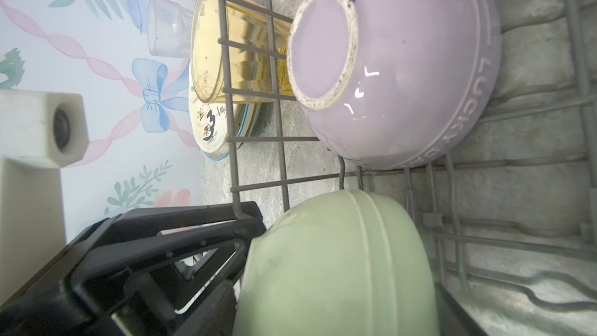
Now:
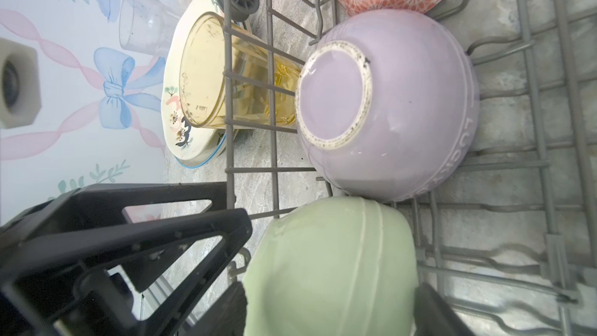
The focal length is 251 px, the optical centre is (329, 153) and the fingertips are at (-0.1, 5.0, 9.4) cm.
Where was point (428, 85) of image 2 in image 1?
[428, 18]
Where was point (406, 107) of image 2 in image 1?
[399, 48]
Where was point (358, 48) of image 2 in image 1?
out of view
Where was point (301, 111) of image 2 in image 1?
[293, 72]
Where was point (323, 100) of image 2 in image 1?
[312, 54]
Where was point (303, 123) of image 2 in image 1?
[295, 85]
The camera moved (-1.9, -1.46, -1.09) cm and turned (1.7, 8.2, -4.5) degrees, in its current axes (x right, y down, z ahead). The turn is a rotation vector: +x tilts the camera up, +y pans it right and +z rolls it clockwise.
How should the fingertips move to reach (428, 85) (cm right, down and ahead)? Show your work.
Same point in image 1: (428, 18)
Lens distortion: small
Without the rotation = (428, 18) rotated by (-1.7, -8.2, 4.5) degrees = (397, 40)
Parallax in y = 40 - 85 = -45 px
Pixels from centre = 40 - 153 = -113 px
Depth = (focal length * move down - pixels from centre * move ahead) / parallax = (251 * (-1.46) - (-113) * (-1.09)) / (-45) = (-366.46 - 123.17) / (-45) = -489.63 / (-45) = 10.9 cm
Right of the camera ≈ 4.3 cm
Down from the camera ≈ -2.8 cm
Offset = (right, down, depth) - fingertips = (4.3, -2.8, 10.9) - (-0.1, 5.0, 9.4) = (4.4, -7.8, 1.5) cm
Is that point where the fingertips would close? no
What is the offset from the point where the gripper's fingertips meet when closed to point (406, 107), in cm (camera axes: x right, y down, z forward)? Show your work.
Same point in image 1: (399, 48)
Lens distortion: small
Without the rotation = (399, 48) rotated by (-1.7, -8.2, 4.5) degrees = (368, 64)
Parallax in y = 64 - 107 = -43 px
Pixels from centre = 64 - 153 = -89 px
Depth = (focal length * move down - pixels from centre * move ahead) / parallax = (251 * (-1.46) - (-89) * (-1.09)) / (-43) = (-366.46 - 97.01) / (-43) = -463.47 / (-43) = 10.8 cm
Right of the camera = (x - centre x) * depth / focal length = (406 - 329) * 10.8 / 251 = 3.3 cm
Down from the camera = (y - centre y) * depth / focal length = (107 - 153) * 10.8 / 251 = -2.0 cm
Offset = (right, down, depth) - fingertips = (3.3, -2.0, 10.8) - (-0.1, 5.0, 9.4) = (3.4, -7.0, 1.4) cm
Is that point where the fingertips would close? no
